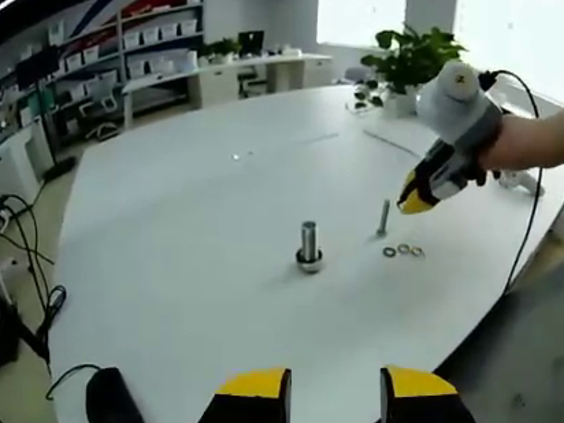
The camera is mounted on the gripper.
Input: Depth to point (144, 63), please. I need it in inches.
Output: 172.6
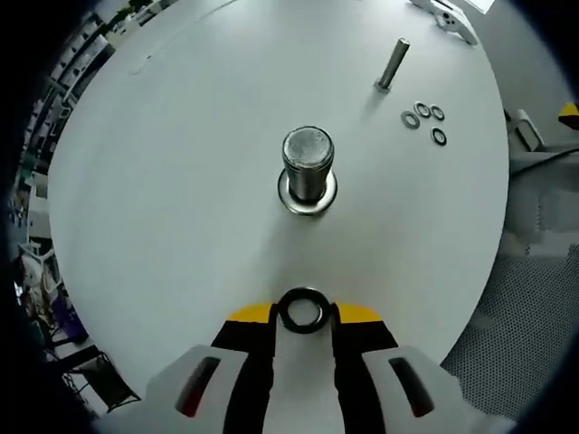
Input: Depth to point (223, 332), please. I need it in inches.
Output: 2.7
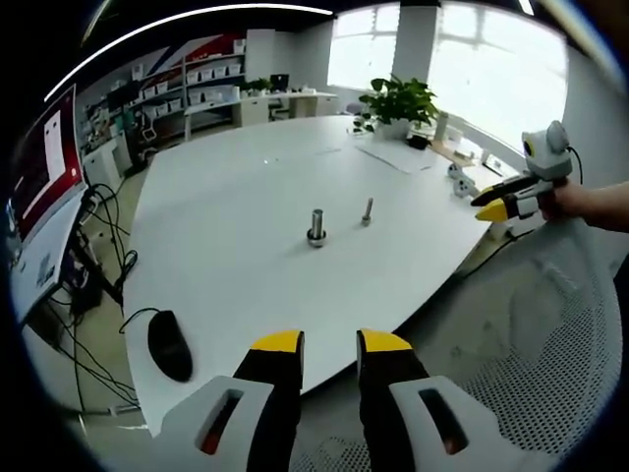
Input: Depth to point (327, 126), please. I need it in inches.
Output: 40.6
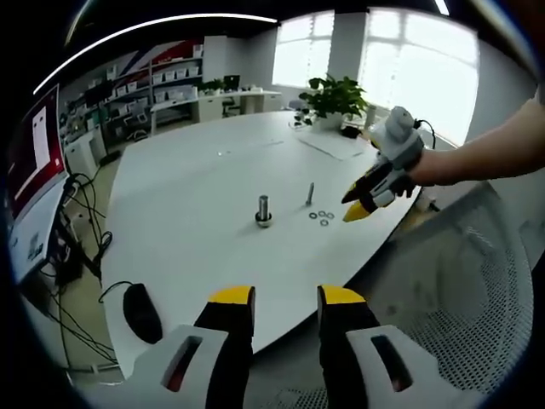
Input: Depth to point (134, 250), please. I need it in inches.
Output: 11.2
